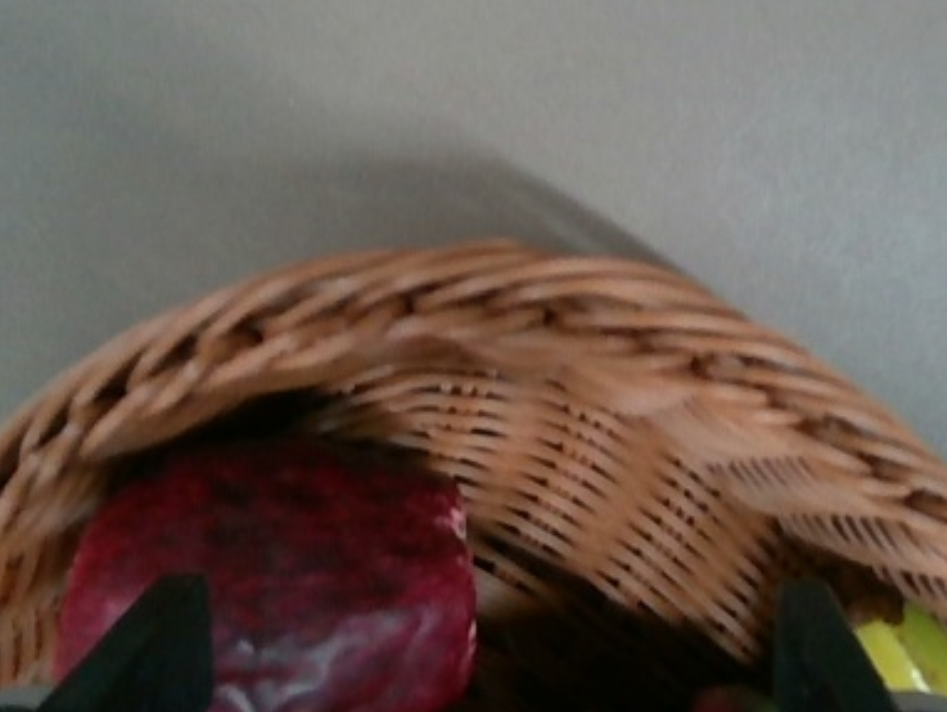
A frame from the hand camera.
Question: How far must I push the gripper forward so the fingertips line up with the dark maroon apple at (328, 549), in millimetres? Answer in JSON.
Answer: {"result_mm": 13}

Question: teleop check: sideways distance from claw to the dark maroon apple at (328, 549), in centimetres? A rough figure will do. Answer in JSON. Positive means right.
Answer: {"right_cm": -3}

